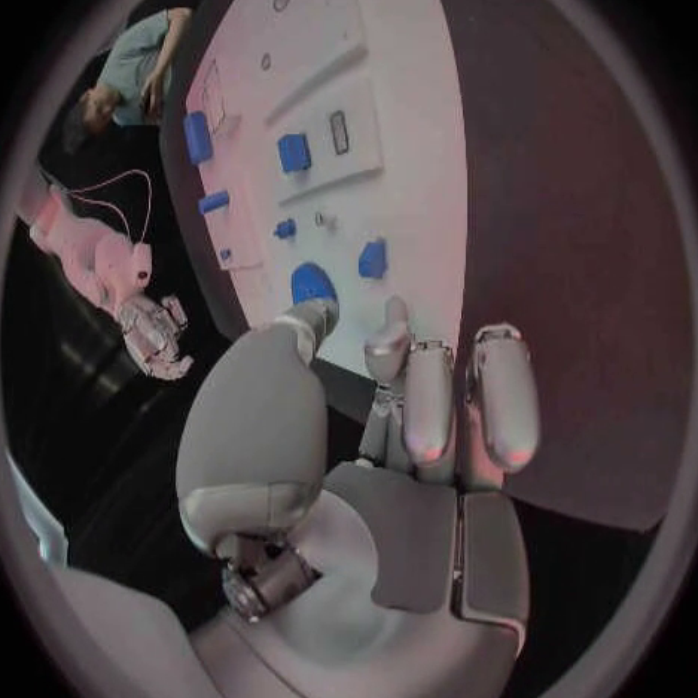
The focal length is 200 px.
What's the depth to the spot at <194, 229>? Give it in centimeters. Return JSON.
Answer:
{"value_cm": 37.6}
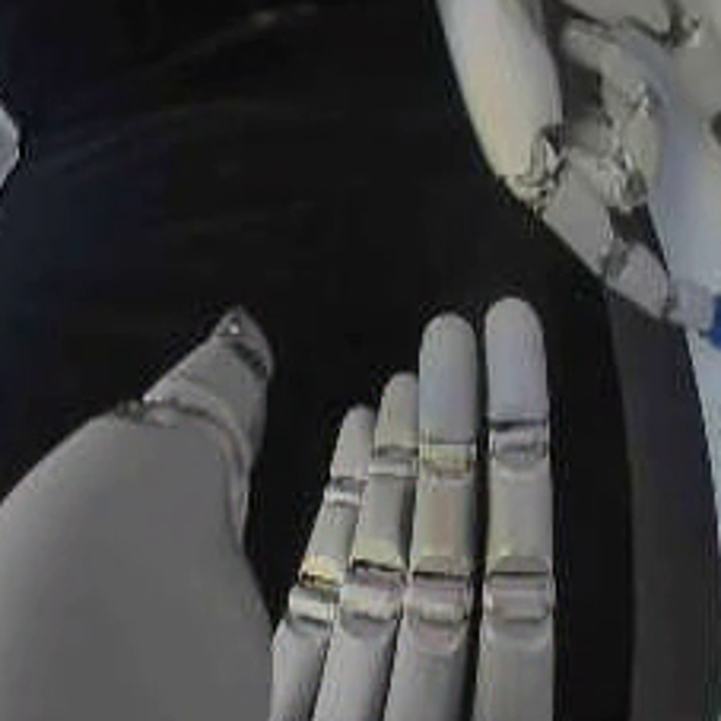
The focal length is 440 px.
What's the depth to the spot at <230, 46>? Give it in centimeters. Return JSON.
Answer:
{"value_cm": 130.3}
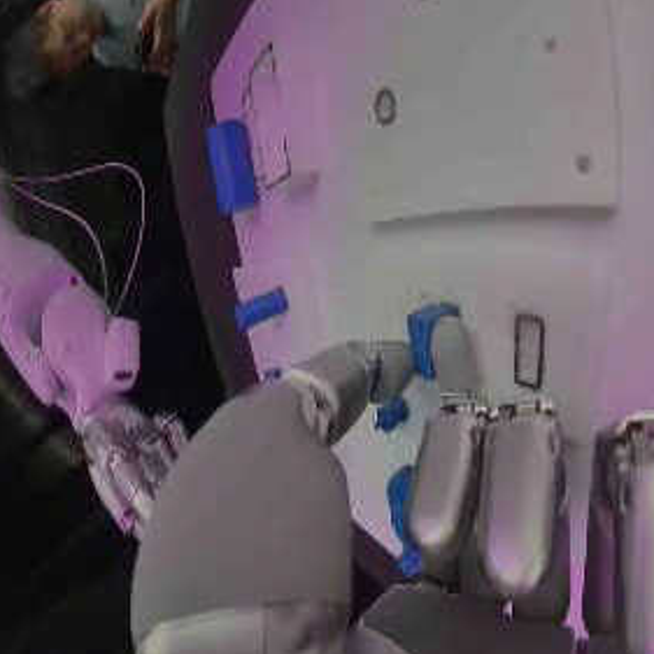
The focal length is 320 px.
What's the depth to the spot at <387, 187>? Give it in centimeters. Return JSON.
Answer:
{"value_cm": 13.8}
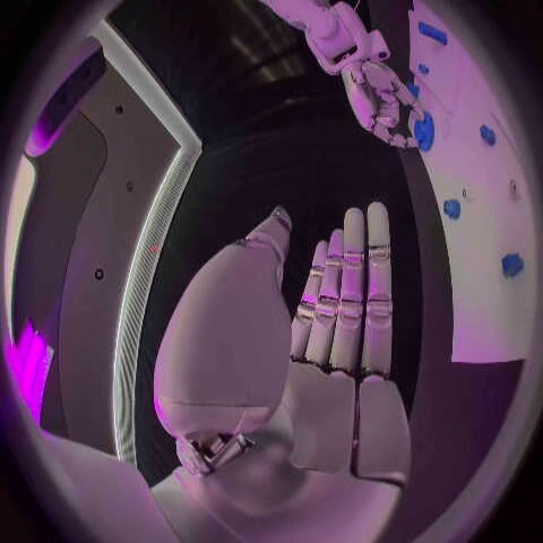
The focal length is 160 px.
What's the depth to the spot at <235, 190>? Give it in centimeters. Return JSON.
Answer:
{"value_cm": 95.8}
